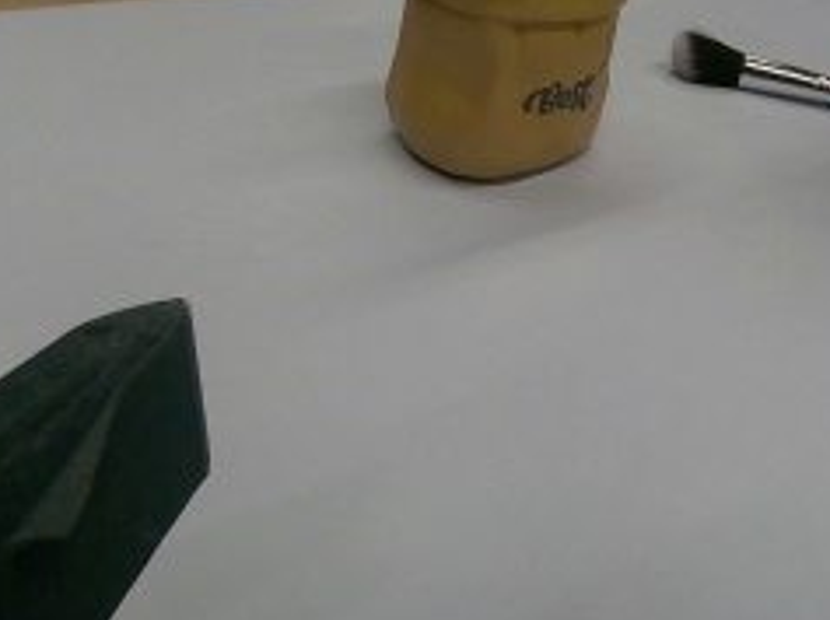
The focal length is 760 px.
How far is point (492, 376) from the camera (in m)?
0.202
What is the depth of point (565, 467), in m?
0.181
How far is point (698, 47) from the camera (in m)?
0.365
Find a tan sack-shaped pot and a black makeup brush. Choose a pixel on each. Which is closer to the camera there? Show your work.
Tan sack-shaped pot: at (499, 78), depth ≈ 25.2 cm
Black makeup brush: at (709, 64), depth ≈ 36.6 cm
Comparison: 25.2 < 36.6
Closer to the camera: tan sack-shaped pot
